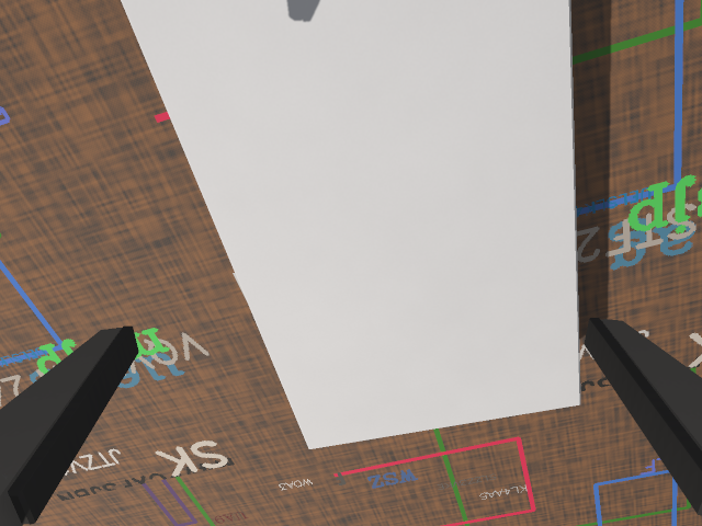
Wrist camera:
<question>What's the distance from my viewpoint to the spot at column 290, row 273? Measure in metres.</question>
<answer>0.182 m or so.</answer>
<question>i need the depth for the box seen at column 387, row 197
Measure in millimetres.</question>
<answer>The camera is 167 mm from the box seen at column 387, row 197.</answer>
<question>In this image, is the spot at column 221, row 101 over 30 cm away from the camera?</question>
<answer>No.</answer>
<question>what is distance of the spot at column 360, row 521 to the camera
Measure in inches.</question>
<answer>Its depth is about 11.9 in.</answer>
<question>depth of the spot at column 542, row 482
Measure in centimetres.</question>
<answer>I'd say 28.6 cm.</answer>
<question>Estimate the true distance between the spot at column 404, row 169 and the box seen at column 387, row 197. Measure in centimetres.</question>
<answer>Straight line: 1.1 cm.</answer>
